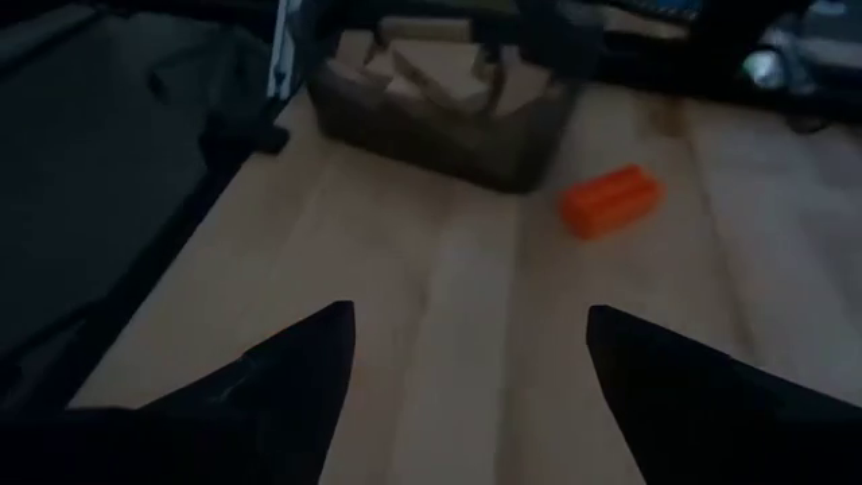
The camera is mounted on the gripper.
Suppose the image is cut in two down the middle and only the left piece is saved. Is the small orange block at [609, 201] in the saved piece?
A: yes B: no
B
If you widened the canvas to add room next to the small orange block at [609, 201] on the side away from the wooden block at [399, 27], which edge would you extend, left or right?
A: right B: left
A
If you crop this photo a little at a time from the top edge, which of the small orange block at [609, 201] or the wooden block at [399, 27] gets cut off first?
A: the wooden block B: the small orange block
A
